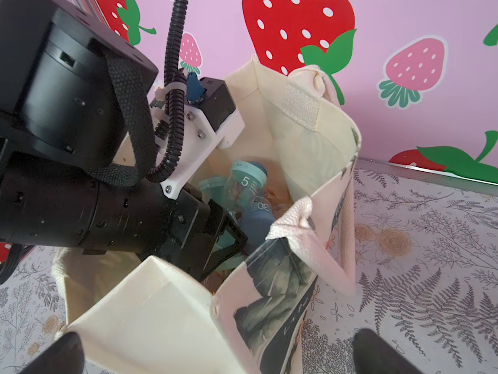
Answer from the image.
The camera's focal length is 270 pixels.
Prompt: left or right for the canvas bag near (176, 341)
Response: Left.

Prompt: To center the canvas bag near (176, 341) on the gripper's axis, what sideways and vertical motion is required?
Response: 0.031 meters to the left / 0.094 meters down.

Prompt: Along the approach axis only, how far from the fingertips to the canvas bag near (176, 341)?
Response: Approximately 0.073 meters.

